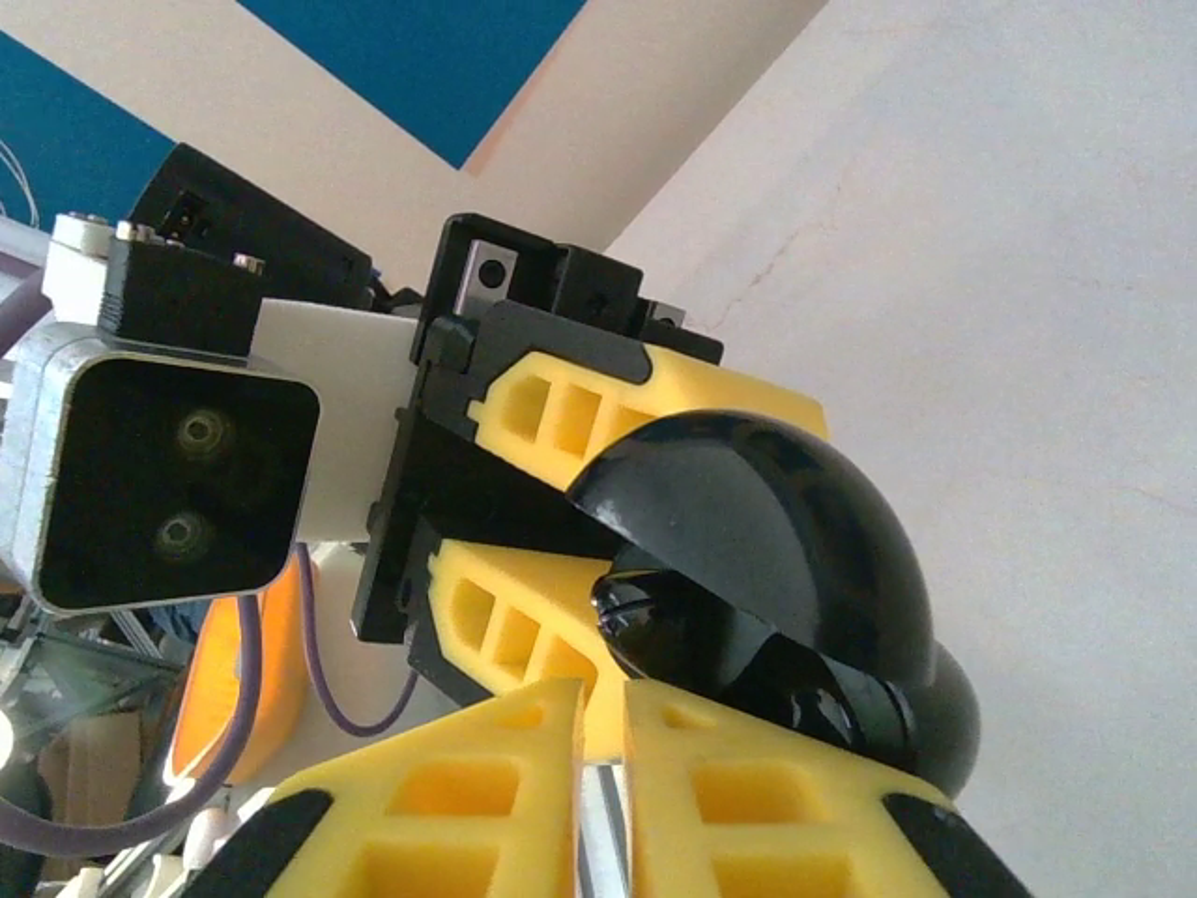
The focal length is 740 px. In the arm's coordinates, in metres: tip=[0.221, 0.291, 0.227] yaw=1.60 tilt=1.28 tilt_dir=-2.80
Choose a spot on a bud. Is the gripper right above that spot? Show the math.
Bud: at (655, 618)
Spot straight below the gripper: below the image
Offset right in the image ~ 0.012 m
Offset up in the image ~ 0.007 m
Image right, in the arm's axes = (cos(yaw), sin(yaw)) = (cos(1.60), sin(1.60)) = (-0.029, 1.000)
Image up, in the arm's axes = (-sin(yaw), cos(yaw)) = (-1.000, -0.029)
Move = offset right * image right + offset up * image up = 0.012 * (-0.029, 1.000) + 0.007 * (-1.000, -0.029) = (-0.007, 0.012) m
Goal = tip + move = (0.221, 0.291) + (-0.007, 0.012) = (0.214, 0.303) m
Length of the move = sqrt((-0.007)**2 + 0.012**2) = 0.014 m
Lined up (within 0.02 m)? 0.014 < 0.02, so yes
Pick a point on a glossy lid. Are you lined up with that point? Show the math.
Glossy lid: at (777, 515)
Spot straight below the gripper: below the image
Offset right in the image ~ 0.037 m
Offset up in the image ~ 0.005 m
Image right, in the arm's axes = (cos(yaw), sin(yaw)) = (cos(1.60), sin(1.60)) = (-0.029, 1.000)
Image up, in the arm's axes = (-sin(yaw), cos(yaw)) = (-1.000, -0.029)
Move = offset right * image right + offset up * image up = 0.037 * (-0.029, 1.000) + 0.005 * (-1.000, -0.029) = (-0.006, 0.037) m
Goal = tip + move = (0.221, 0.291) + (-0.006, 0.037) = (0.215, 0.328) m
Length of the move = sqrt((-0.006)**2 + 0.037**2) = 0.037 m
Lined up (within 0.02 m)? 0.037 >= 0.02, so no
